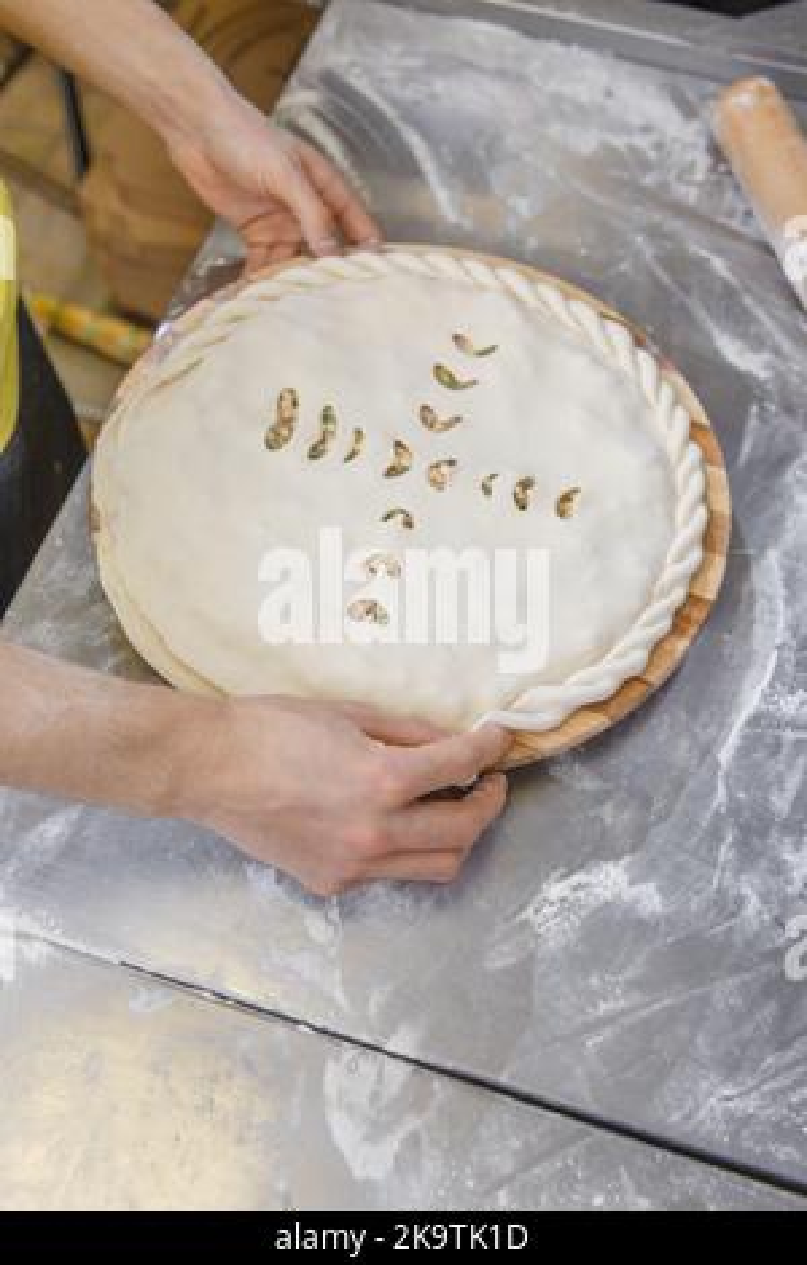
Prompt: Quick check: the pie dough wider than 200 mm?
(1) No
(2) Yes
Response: (2)

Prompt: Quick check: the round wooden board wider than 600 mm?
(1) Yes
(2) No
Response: (2)

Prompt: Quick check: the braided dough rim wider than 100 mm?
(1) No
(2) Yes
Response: (2)

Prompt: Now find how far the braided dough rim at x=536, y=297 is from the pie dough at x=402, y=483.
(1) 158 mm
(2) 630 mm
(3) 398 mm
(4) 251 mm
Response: (1)

